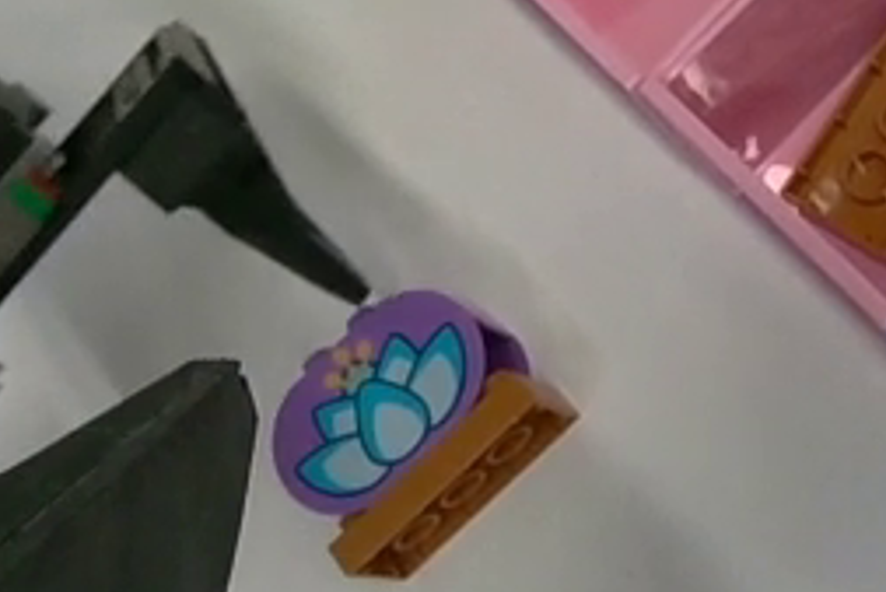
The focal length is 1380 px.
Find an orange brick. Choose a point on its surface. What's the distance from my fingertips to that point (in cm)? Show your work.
Where the fingertips would meet: pixel (570, 410), depth ≈ 14.9 cm
Orange brick: pixel (520, 418), depth ≈ 33.8 cm
Ahead = object depth − fingertip depth = 33.8 − 14.9 = 18.9 cm
Right of the fingertips ≈ -1.6 cm
Down from the fingertips ≈ 3.0 cm
Total distance = √(ahead² + right² + down²) = √(18.9² + (-1.6)² + 3.0²) = 19.2 cm
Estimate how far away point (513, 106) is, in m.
0.382
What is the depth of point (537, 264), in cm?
36.6
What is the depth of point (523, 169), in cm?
37.5
